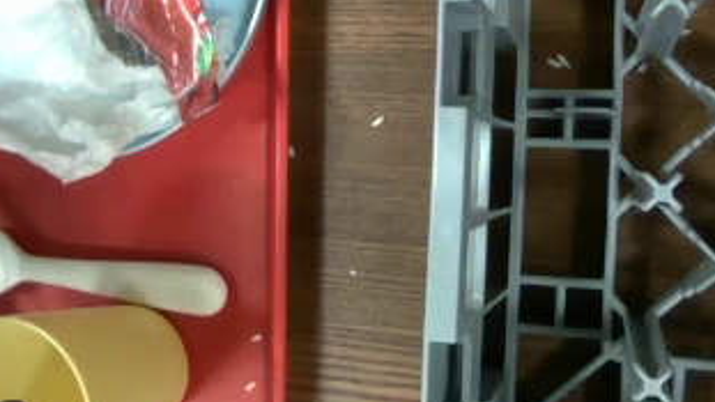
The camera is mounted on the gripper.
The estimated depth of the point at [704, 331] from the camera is 11.0 in.
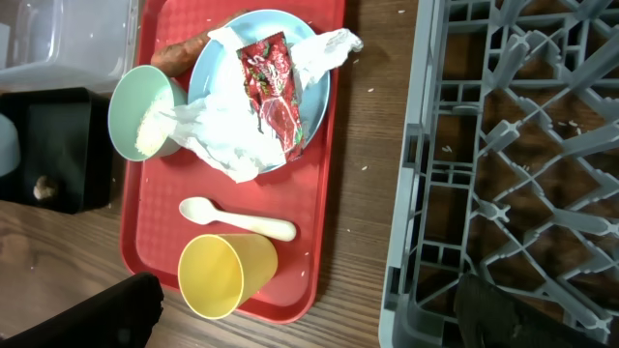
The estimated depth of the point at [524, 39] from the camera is 7.4 in.
